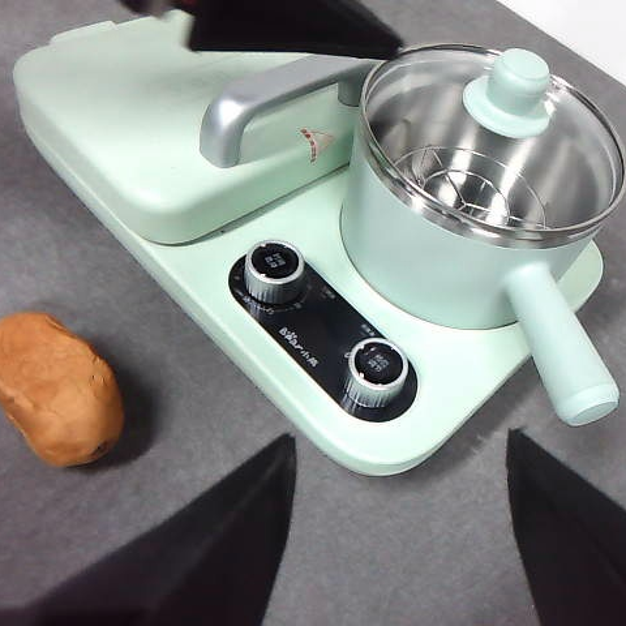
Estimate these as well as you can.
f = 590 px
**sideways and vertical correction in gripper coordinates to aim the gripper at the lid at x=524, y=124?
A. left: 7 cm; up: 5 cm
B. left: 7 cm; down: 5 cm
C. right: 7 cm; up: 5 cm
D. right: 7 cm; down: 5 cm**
C. right: 7 cm; up: 5 cm

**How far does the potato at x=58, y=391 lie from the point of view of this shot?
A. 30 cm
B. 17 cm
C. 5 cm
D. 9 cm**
A. 30 cm

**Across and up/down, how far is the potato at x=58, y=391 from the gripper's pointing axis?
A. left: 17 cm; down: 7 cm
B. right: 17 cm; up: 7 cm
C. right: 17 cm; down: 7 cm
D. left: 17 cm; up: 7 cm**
A. left: 17 cm; down: 7 cm

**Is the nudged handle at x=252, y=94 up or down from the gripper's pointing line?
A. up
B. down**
A. up

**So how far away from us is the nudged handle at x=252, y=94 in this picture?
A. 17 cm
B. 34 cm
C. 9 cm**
B. 34 cm

